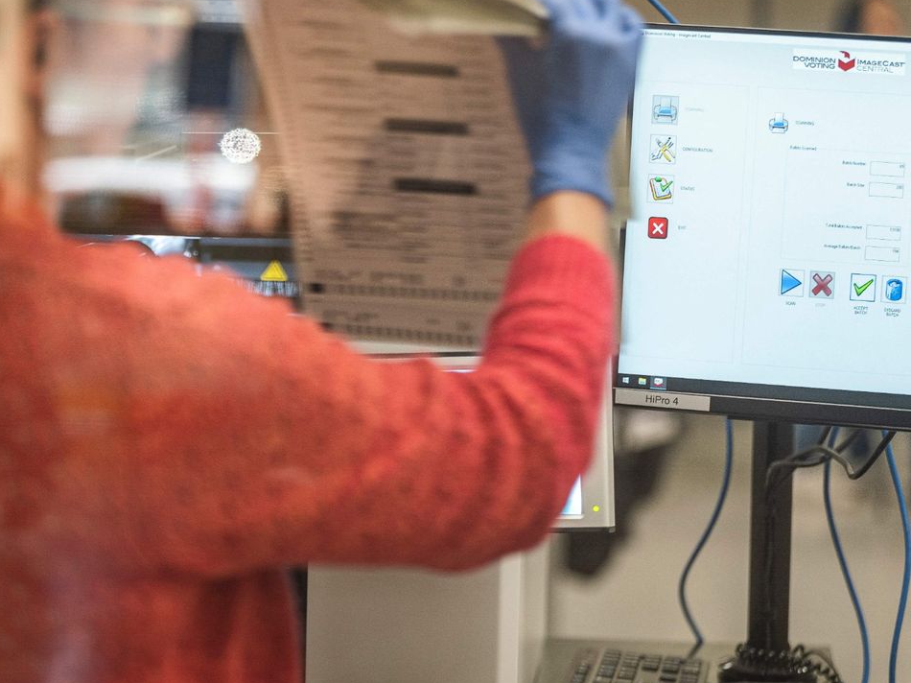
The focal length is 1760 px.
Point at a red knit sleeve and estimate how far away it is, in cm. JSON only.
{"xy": [361, 430], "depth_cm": 104.1}
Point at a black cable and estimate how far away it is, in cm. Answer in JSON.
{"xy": [826, 456], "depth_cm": 163.3}
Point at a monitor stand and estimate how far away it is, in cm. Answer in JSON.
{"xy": [769, 570], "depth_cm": 164.1}
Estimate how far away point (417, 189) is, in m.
1.108
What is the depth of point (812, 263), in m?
1.551
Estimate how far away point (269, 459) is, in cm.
103.3
